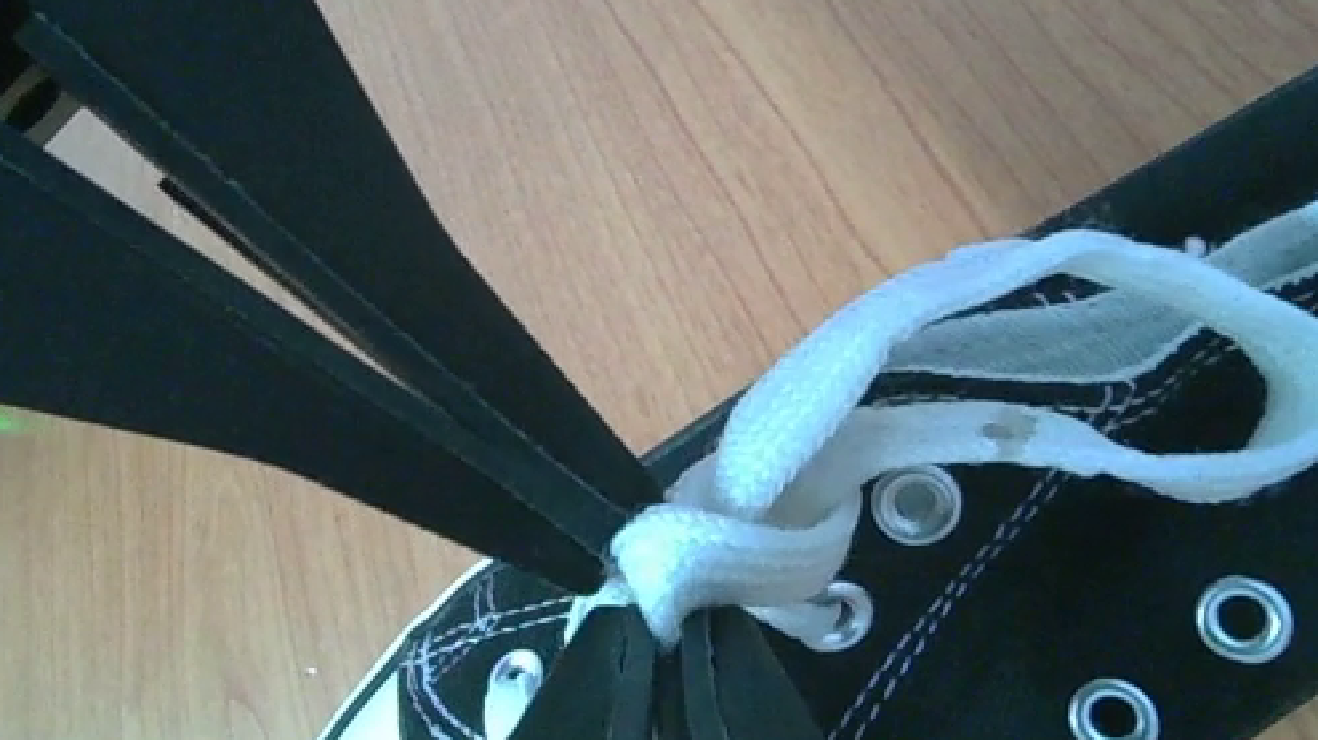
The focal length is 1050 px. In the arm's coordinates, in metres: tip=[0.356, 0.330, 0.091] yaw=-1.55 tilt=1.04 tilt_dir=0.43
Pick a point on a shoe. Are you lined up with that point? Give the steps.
Shoe: pixel (1058, 629)
Where the gripper would land if lowered vertically: (848, 693)
Offset right in the image ≈ 0.025 m
Offset up in the image ≈ 0.006 m
Image right, in the arm's axes = (cos(yaw), sin(yaw)) = (cos(-1.55), sin(-1.55)) = (0.021, -1.000)
Image up, in the arm's axes = (-sin(yaw), cos(yaw)) = (1.000, 0.021)
Move = offset right · image right + offset up · image up = 0.025 · (0.021, -1.000) + 0.006 · (1.000, 0.021) = (0.007, -0.025) m
Goal = tip + move = (0.356, 0.330) + (0.007, -0.025) = (0.363, 0.305) m
Length of the move = √(0.007² + (-0.025)²) = 0.026 m
Lined up (within 0.02 m)? 0.026 ≥ 0.02, so no
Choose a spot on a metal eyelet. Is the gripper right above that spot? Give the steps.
Metal eyelet: pixel (1247, 624)
Where the gripper would land if lowered vertically: (848, 693)
Offset right in the image ≈ 0.043 m
Offset up in the image ≈ 0.005 m
Image right, in the arm's axes = (cos(yaw), sin(yaw)) = (cos(-1.55), sin(-1.55)) = (0.021, -1.000)
Image up, in the arm's axes = (-sin(yaw), cos(yaw)) = (1.000, 0.021)
Move = offset right · image right + offset up · image up = 0.043 · (0.021, -1.000) + 0.005 · (1.000, 0.021) = (0.006, -0.043) m
Goal = tip + move = (0.356, 0.330) + (0.006, -0.043) = (0.362, 0.287) m
Length of the move = √(0.006² + (-0.043)²) = 0.043 m
Lined up (within 0.02 m)? 0.043 ≥ 0.02, so no
